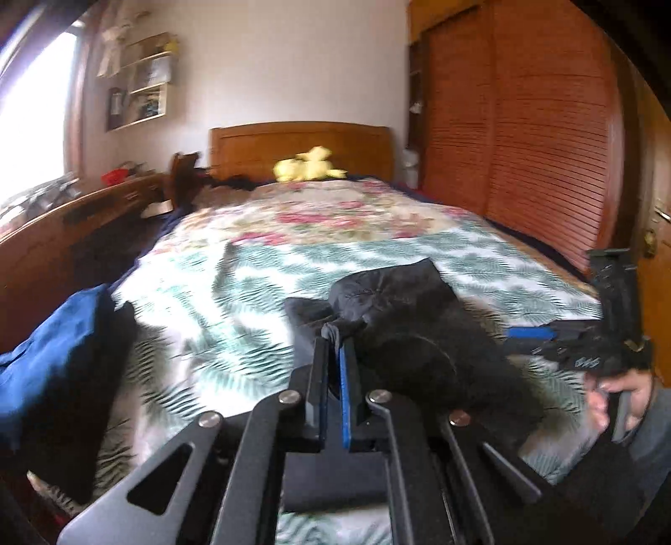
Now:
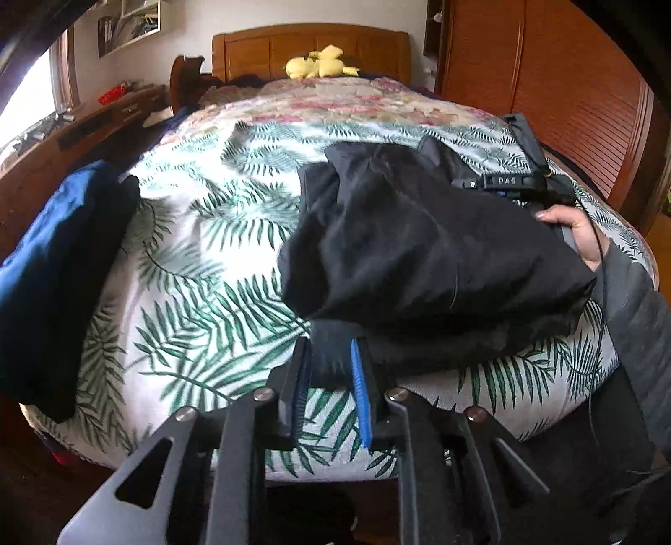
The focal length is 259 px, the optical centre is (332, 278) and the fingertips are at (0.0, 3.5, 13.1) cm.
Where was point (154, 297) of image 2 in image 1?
[159, 433]
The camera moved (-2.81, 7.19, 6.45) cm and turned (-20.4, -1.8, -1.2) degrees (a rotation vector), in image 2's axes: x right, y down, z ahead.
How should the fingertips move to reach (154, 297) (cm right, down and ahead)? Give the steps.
Match in image 1: (159, 433)
Lens distortion: too large to triangulate
Depth ≈ 20.1 cm
Right of the camera ≈ -16.8 cm
Down from the camera ≈ 1.8 cm
From the fingertips = (right, down, depth) − fingertips = (-16.8, 1.8, 20.1) − (0.0, 3.5, 13.1) = (-16.8, -1.7, 7.0) cm
If I closed now, would that point be between the fingertips? no
